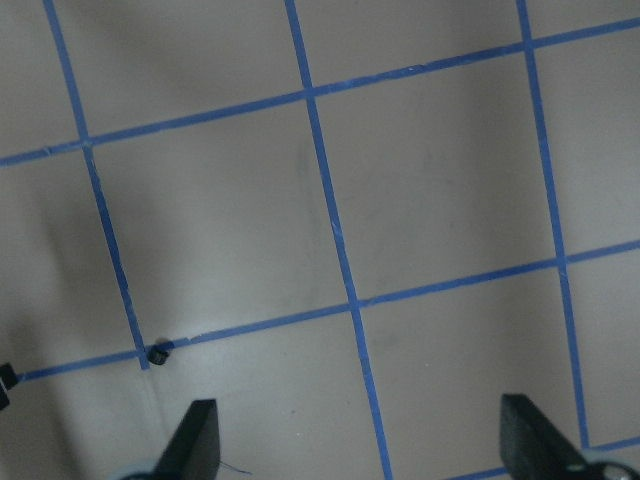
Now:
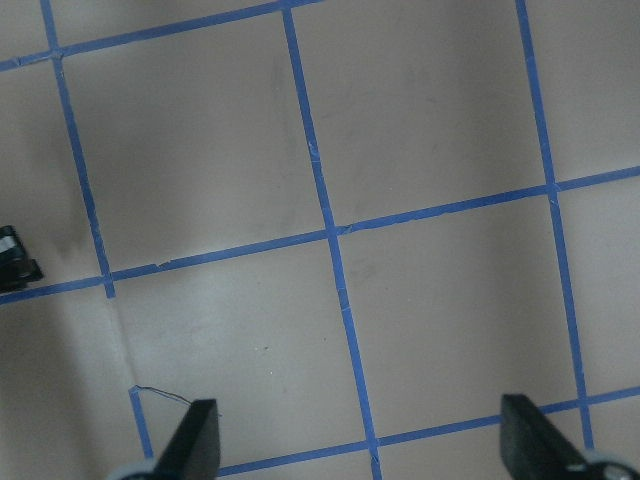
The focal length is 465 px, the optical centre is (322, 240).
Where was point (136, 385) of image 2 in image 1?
hidden
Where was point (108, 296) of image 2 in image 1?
[142, 368]
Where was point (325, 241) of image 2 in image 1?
[348, 313]
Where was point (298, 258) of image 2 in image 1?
[323, 330]
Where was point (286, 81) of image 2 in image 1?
[310, 165]
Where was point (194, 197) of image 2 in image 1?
[224, 275]
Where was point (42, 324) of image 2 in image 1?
[82, 395]
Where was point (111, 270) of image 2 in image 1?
[145, 344]
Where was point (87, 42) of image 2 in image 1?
[116, 130]
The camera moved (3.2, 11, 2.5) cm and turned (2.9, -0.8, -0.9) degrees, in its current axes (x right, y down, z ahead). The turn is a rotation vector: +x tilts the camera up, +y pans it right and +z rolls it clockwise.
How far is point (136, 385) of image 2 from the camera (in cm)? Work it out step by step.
Match in image 1: hidden, so can't triangulate
Estimated depth ≈ 51.0 cm
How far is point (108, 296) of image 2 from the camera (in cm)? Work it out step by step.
Match in image 1: (142, 368)
Lens distortion: small
Corrected for the turn = (142, 368) rotated by (-2.9, 0.8, 0.9) degrees = (145, 390)
Parallax in y = 390 - 296 = 94 px
Pixels from centre = 390 - 240 = 150 px
Depth = (focal length * move down - pixels from centre * move ahead) / parallax = (465 * 11 - 150 * 2.5) / 94 = (5115 - 375) / 94 = 4740 / 94 = 50.4 cm
